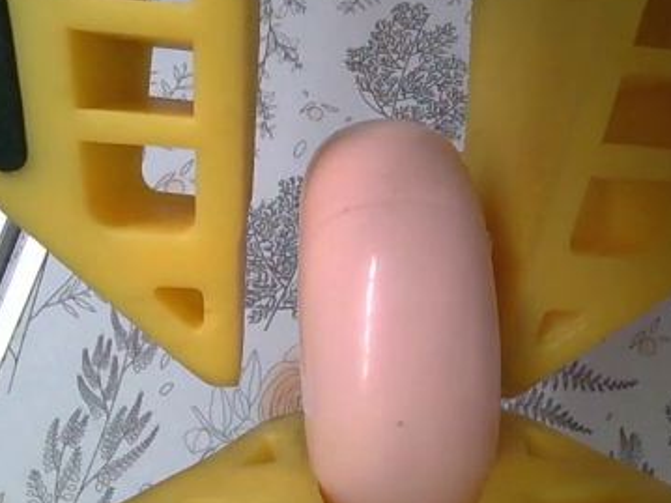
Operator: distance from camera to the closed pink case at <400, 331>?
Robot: 6.7 cm
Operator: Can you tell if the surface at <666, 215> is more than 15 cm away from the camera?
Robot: no
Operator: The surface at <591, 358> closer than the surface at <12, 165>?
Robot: no
